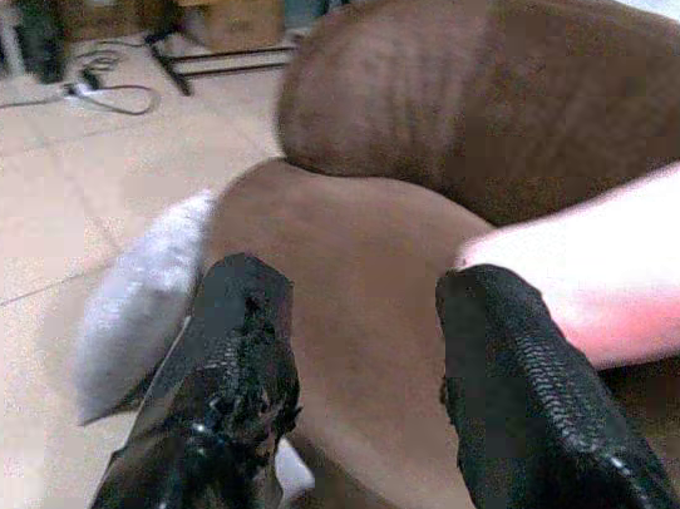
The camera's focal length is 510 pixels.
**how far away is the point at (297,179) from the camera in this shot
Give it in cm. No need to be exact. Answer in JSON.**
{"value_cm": 91}

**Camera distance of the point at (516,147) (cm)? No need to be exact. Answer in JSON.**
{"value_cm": 86}

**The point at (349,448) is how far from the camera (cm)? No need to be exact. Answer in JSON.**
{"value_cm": 58}

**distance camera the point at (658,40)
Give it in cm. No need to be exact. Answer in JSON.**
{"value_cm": 77}

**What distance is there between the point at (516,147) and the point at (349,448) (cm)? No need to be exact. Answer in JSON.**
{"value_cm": 57}

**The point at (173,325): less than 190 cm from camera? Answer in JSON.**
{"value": true}

